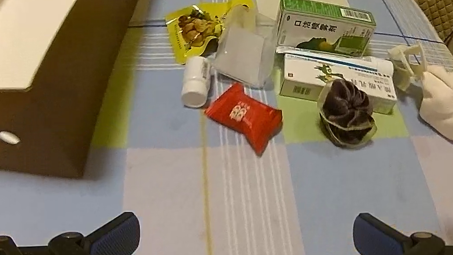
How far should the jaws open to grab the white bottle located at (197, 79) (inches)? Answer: 1.0 in.
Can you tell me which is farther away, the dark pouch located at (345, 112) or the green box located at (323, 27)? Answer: The green box.
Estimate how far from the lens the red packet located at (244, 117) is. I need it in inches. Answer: 11.4 in.
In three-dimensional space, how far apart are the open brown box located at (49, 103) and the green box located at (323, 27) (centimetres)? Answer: 29.2 cm.
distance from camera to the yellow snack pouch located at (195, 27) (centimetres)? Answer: 35.9 cm.
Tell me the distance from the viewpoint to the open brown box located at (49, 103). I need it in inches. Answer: 7.2 in.
